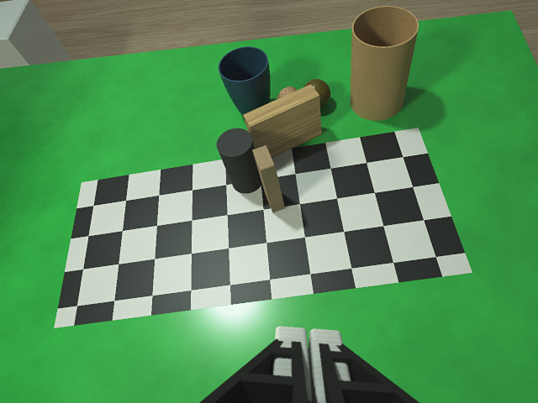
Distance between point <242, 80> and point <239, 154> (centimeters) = 16.7cm
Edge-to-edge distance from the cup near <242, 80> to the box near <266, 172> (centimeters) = 11.1cm
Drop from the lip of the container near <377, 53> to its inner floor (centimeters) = 11.5cm
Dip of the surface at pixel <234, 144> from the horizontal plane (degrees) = 0 deg
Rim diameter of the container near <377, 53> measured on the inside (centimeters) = 7.0cm
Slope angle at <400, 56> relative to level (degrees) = 89 deg
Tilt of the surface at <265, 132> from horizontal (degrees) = 90 deg
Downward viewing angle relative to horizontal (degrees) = 58 deg
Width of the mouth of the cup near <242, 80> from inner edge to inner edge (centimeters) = 6.1cm
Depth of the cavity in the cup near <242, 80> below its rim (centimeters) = 8.2cm
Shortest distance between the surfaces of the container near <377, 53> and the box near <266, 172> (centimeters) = 15.7cm
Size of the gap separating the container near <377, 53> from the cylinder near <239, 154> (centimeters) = 15.5cm
